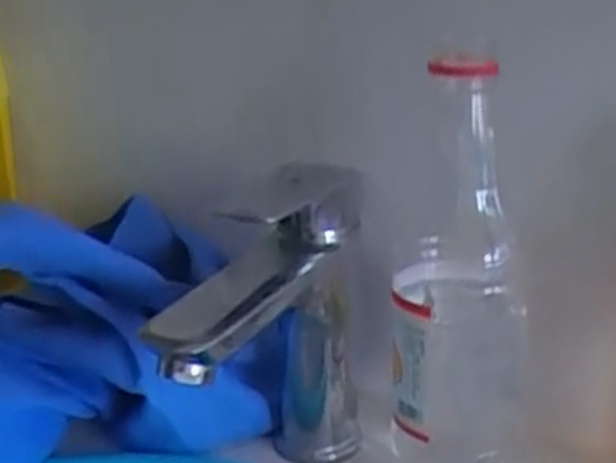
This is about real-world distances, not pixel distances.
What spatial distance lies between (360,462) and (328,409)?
0.034 m

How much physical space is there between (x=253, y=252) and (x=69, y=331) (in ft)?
0.369

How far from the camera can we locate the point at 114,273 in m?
0.449

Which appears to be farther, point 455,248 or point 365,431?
point 365,431

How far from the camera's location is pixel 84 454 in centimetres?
48.7

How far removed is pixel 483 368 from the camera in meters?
0.485

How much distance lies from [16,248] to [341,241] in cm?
15.6

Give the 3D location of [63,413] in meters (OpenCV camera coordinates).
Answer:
(-0.128, 0.096, 0.478)

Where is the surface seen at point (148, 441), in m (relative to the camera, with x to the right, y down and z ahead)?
(-0.084, 0.111, 0.479)

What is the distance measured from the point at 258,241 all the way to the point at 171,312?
89 millimetres

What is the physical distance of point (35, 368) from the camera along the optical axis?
0.464m

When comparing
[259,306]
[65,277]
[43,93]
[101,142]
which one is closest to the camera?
[259,306]

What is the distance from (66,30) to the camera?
0.440 metres

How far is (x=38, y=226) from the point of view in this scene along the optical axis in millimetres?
421

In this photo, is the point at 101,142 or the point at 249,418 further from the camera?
the point at 101,142

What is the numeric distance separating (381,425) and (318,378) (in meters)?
0.048

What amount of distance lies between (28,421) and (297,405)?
14.4 cm

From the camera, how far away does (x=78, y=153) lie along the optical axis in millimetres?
672

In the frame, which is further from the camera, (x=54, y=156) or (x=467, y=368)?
(x=54, y=156)

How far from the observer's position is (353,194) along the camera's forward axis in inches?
18.04

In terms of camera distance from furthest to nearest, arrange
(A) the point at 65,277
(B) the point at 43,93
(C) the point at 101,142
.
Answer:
(C) the point at 101,142 → (B) the point at 43,93 → (A) the point at 65,277

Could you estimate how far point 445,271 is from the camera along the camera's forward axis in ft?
1.514

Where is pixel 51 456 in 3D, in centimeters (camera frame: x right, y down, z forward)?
(-13.6, 12.0, 48.4)
